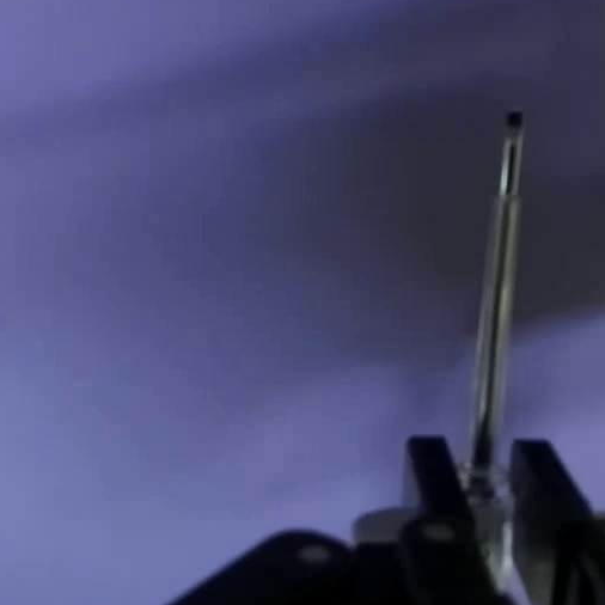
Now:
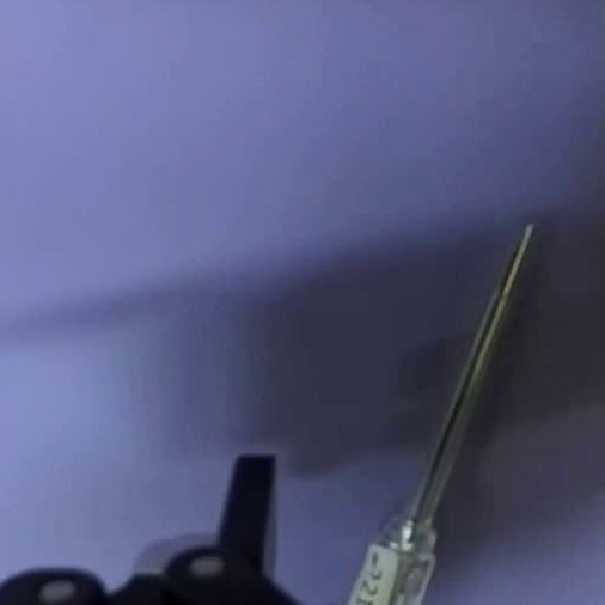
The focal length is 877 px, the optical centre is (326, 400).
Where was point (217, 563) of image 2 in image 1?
on the gripper
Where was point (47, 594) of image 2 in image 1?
on the gripper
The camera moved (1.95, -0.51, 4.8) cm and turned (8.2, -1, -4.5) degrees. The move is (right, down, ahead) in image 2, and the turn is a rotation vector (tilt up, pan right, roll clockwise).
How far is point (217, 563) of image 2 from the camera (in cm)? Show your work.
In image 1: it moves with the camera, so can't triangulate
Depth by eye ≈ 11.9 cm
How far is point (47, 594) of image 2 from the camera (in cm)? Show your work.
In image 1: it moves with the camera, so can't triangulate
Depth by eye ≈ 10.8 cm
